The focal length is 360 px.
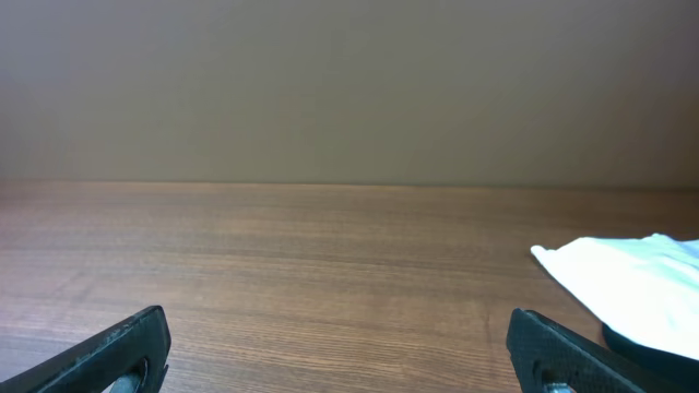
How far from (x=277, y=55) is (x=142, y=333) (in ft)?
1.73

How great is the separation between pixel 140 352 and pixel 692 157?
28.25 inches

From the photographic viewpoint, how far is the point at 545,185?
575mm

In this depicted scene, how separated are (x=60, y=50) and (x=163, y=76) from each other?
18.5 centimetres

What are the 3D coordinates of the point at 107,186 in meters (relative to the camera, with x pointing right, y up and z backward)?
(-0.471, 0.018, -0.693)

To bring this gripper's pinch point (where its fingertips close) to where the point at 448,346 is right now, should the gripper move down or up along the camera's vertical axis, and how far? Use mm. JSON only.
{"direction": "down", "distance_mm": 98}

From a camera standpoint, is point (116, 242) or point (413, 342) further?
point (116, 242)

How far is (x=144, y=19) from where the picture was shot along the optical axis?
1.798ft

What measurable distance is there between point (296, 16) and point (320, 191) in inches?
10.76

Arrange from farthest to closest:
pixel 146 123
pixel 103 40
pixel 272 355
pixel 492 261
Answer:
pixel 146 123 > pixel 103 40 > pixel 492 261 > pixel 272 355

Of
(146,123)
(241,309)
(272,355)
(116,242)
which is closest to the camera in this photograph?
(272,355)

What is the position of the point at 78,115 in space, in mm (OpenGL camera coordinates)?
(-499, 149, -653)

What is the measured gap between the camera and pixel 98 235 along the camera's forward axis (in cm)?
52.3

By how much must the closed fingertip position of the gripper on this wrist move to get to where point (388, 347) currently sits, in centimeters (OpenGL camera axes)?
(3.7, -10.0, -21.9)

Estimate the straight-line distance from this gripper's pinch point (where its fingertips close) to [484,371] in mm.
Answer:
247

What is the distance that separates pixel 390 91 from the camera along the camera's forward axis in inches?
21.44

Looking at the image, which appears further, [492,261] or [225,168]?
[225,168]

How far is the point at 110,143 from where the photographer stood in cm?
67.1

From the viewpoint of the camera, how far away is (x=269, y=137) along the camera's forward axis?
61.4cm

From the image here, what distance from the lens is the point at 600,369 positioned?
6.4cm

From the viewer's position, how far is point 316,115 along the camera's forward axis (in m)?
0.58

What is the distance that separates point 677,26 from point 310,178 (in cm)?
55.3

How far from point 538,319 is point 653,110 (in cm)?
59.0

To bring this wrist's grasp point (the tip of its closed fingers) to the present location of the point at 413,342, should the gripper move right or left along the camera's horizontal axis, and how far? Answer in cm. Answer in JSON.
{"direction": "right", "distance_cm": 6.0}

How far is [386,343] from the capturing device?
12.49 inches

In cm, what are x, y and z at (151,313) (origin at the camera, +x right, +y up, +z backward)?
(-4.8, -2.9, -8.6)
